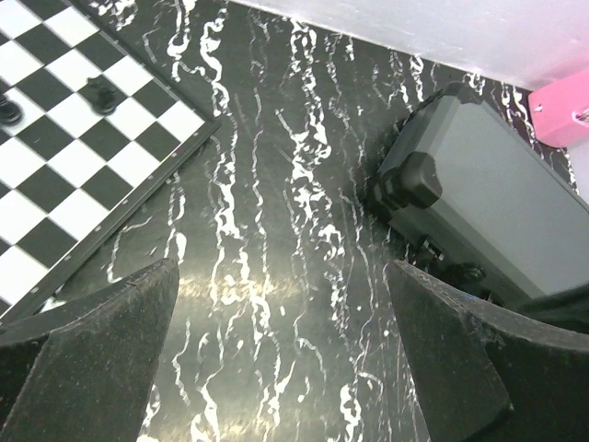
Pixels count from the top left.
Measured along the approach axis, the fingertips are short of the case seen at (495, 223) by 200 millimetres.
The lateral shift required before the jaws line up with the black-and-white chessboard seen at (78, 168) is 197 millimetres to the left.
Looking down the gripper's axis, the fingertips are behind the black-and-white chessboard by 175 millimetres.
Taken left-right from the claw, the case seen at (495, 223) is located 255 millimetres to the right.
